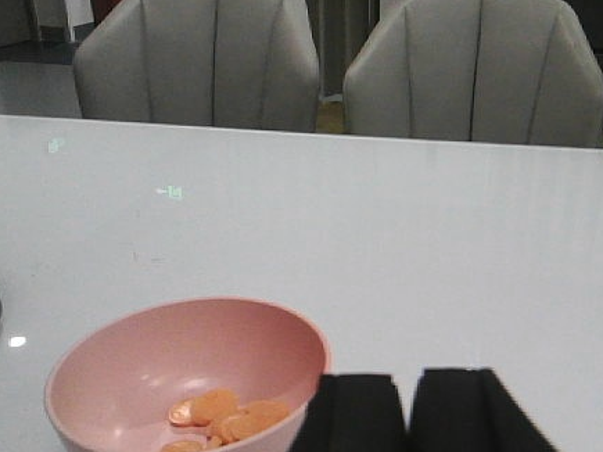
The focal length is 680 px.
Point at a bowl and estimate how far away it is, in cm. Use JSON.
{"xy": [110, 394], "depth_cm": 36.1}
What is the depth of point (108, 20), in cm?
133.1
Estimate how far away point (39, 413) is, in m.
0.393
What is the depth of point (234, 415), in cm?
36.7
